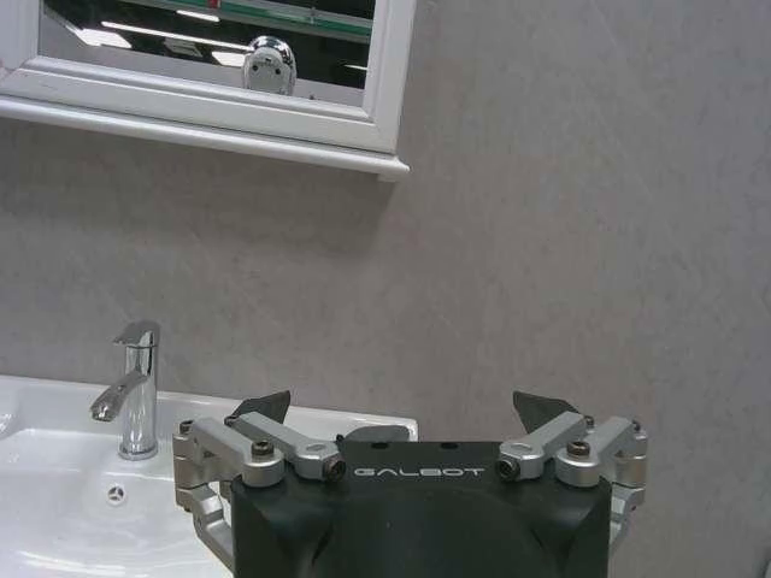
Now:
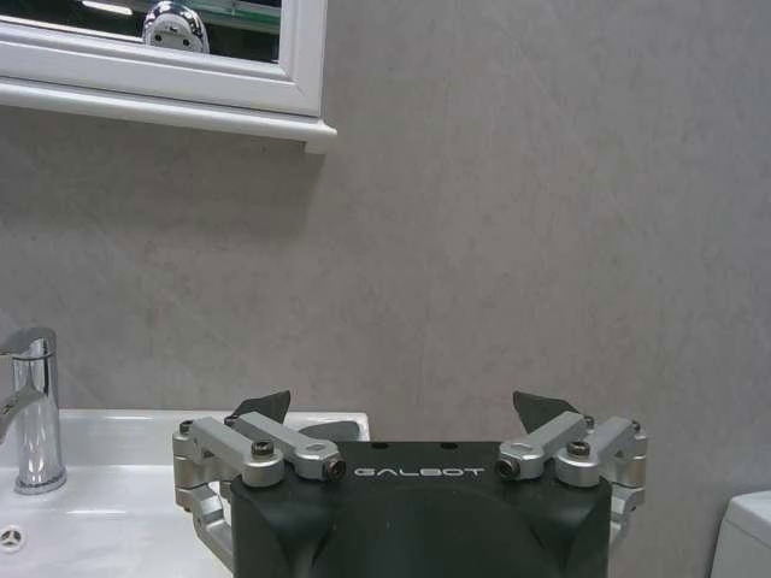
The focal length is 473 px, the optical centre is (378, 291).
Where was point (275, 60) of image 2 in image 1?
[359, 100]
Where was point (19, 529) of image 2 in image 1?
[122, 487]
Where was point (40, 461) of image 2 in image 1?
[139, 433]
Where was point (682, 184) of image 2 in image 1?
[746, 223]
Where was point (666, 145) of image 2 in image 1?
[732, 184]
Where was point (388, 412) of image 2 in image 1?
[438, 419]
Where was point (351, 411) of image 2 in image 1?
[400, 416]
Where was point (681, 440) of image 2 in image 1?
[729, 477]
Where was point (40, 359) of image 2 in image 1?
[147, 348]
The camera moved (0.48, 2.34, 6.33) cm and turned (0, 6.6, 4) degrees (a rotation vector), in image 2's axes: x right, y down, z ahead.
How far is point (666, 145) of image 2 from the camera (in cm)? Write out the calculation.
Match in image 1: (732, 184)
Lens distortion: small
Corrected for the turn = (732, 184) rotated by (0, -6.6, -4) degrees = (646, 171)
Disparity in y = 171 - 145 = 26 px
Pixels from centre = 171 - 291 = -120 px
Depth = (focal length · move down - pixels from centre · move ahead) / disparity = (473 · 2.34 - (-120) · 6.33) / 26 = (1106.82 - (-759.6)) / 26 = 1866.42 / 26 = 71.8 cm
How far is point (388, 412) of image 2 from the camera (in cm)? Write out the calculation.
Match in image 1: (438, 419)
Lens distortion: small
Corrected for the turn = (438, 419) rotated by (0, -6.6, -4) degrees = (392, 415)
Disparity in x = 392 - 388 = 4 px, too small to triangulate
Estimated depth ≈ 71.7 cm
